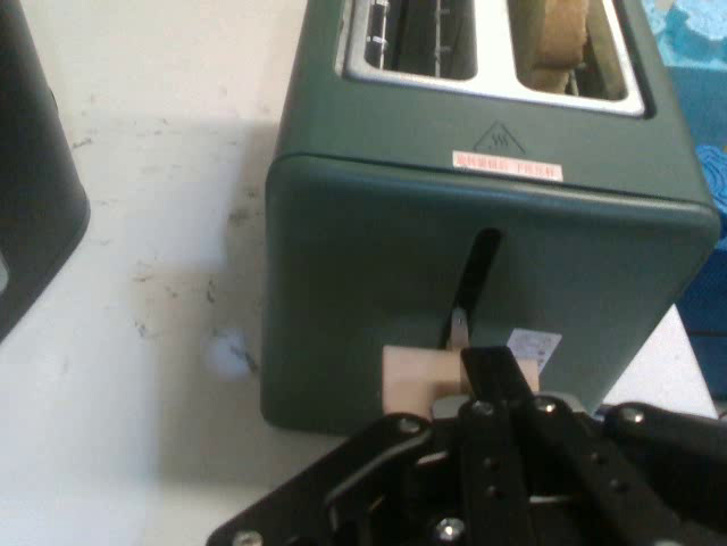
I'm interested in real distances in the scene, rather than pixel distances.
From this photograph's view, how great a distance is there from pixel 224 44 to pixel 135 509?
319 millimetres

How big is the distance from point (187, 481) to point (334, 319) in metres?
0.106

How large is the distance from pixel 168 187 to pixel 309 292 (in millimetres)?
195

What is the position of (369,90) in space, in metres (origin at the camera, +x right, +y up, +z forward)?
(0.002, 0.053, 0.201)

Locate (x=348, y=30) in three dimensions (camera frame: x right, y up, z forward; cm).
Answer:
(-0.5, 7.7, 22.0)

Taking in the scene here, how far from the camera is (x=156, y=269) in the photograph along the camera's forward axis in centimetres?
34.6

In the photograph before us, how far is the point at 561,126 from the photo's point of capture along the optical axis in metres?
0.201

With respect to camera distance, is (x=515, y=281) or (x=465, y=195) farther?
(x=515, y=281)

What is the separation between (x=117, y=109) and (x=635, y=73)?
30.6 centimetres

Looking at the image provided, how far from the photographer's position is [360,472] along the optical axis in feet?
0.398

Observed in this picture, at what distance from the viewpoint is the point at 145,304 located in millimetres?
332

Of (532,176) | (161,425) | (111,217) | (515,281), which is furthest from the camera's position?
(111,217)

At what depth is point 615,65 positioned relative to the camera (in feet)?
0.754

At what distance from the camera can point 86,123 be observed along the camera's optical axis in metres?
0.407

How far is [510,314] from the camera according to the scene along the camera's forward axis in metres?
0.220

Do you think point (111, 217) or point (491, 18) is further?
point (111, 217)

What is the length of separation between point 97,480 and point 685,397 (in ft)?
0.883

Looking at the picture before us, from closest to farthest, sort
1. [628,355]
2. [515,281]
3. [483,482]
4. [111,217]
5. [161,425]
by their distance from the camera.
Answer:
[483,482]
[515,281]
[628,355]
[161,425]
[111,217]

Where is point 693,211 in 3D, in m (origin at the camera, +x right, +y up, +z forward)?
(0.090, 0.017, 0.189)

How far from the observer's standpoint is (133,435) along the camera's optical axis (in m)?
0.290

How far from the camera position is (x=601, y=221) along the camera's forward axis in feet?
0.618

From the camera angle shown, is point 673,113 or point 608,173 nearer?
point 608,173
